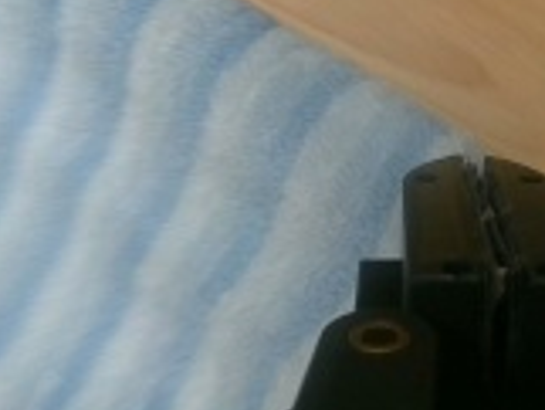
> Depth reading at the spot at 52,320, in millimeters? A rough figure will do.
176
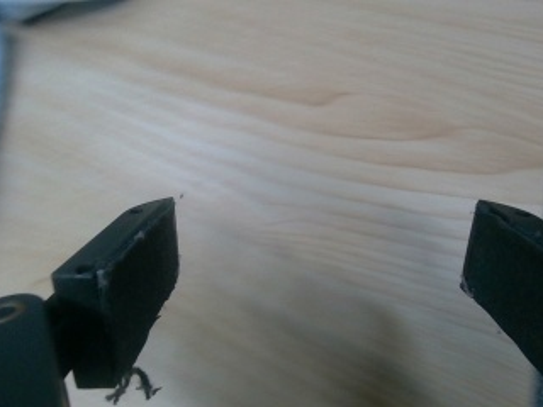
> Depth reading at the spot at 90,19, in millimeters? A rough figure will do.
206
